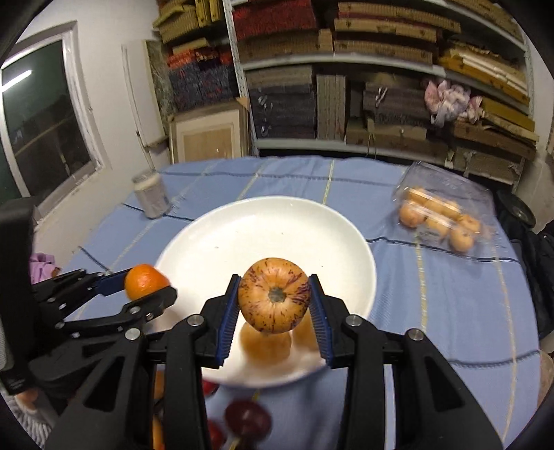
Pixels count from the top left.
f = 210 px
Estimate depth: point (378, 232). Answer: approx. 28.6 centimeters
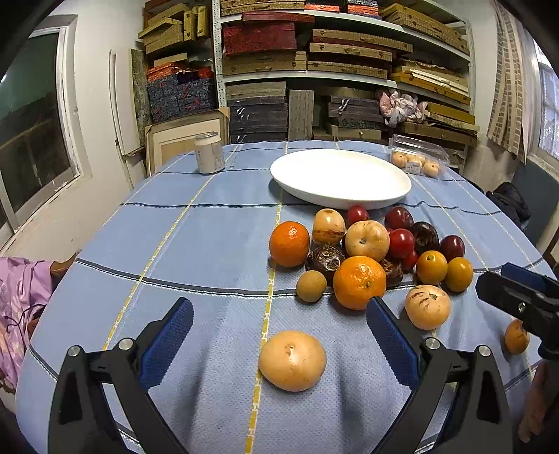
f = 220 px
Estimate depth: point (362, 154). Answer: approx. 44.2 centimeters
